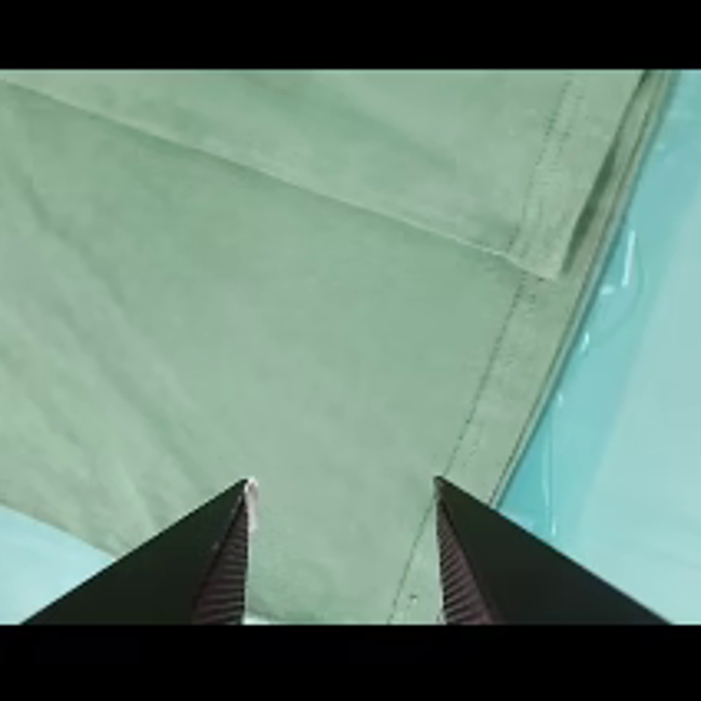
The spot at pixel [679, 196] lies at roughly 0.310m from the camera.
The spot at pixel [130, 127] has a depth from the camera of 0.338m.
The Euclidean distance from the spot at pixel [130, 127] to the spot at pixel [226, 583] measures 0.257m.
The spot at pixel [203, 491] and the spot at pixel [385, 180] sit about 0.183m from each other.
